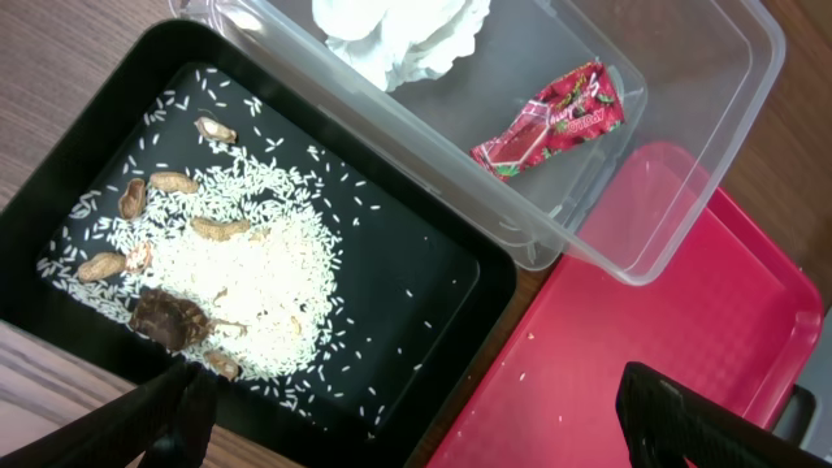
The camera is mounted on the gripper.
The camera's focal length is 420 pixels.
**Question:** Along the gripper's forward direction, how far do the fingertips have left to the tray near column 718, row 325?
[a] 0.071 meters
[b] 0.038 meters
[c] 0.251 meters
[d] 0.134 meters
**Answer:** [c]

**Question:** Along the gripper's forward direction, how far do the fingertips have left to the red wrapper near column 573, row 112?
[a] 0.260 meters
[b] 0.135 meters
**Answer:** [a]

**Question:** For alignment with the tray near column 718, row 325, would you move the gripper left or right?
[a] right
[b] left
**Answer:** [a]

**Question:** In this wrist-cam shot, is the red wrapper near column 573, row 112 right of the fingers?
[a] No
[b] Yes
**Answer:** [b]

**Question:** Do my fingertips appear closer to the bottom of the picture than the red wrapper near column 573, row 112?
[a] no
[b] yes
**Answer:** [b]

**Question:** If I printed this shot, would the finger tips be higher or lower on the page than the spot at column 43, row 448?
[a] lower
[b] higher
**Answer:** [b]

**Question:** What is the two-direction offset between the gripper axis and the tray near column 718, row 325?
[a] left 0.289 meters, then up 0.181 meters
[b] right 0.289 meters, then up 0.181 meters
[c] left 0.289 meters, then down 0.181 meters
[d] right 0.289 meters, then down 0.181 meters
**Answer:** [d]

